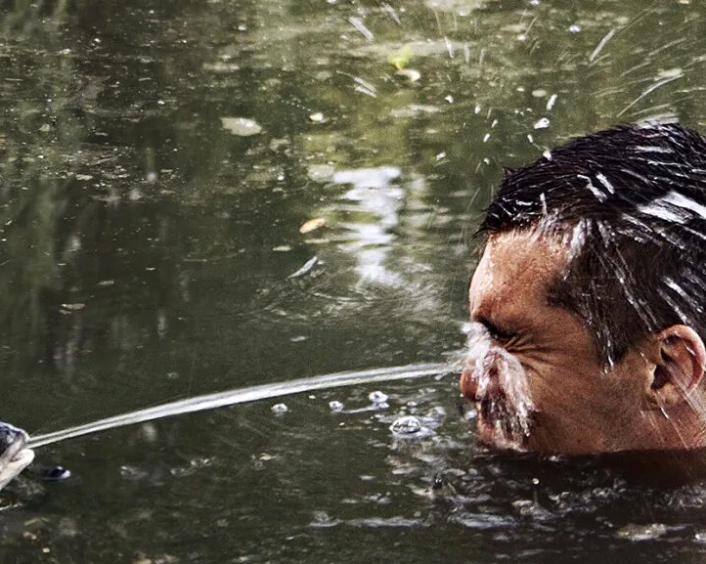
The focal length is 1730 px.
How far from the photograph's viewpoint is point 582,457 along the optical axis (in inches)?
183

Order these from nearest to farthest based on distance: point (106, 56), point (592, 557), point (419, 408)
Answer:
point (592, 557) < point (419, 408) < point (106, 56)

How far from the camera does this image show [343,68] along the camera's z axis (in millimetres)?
7570

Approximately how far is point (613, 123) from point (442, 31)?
1.33 meters

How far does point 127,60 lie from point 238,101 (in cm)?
70

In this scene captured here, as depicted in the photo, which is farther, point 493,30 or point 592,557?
point 493,30

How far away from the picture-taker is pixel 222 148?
22.2 ft

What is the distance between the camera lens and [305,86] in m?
7.38

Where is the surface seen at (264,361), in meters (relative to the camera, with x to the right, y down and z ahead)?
(-0.26, 0.23, 5.13)

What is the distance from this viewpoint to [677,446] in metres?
4.66

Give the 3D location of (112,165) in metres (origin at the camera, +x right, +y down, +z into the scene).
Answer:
(-0.91, -0.44, 6.55)

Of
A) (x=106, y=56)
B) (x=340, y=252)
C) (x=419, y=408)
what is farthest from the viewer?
(x=106, y=56)

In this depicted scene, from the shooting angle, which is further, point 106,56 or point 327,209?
point 106,56

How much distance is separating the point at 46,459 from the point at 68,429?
0.18 metres

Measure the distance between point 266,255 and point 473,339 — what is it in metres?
1.30

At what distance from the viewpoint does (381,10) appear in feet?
27.0

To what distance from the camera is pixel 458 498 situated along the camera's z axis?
14.6 ft

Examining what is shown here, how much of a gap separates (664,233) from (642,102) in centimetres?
291

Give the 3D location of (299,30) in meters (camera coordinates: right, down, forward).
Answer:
(-0.25, -1.17, 8.02)

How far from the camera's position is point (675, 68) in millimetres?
7643

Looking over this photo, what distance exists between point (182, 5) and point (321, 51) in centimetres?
93

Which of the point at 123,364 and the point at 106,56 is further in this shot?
the point at 106,56

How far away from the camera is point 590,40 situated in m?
7.88
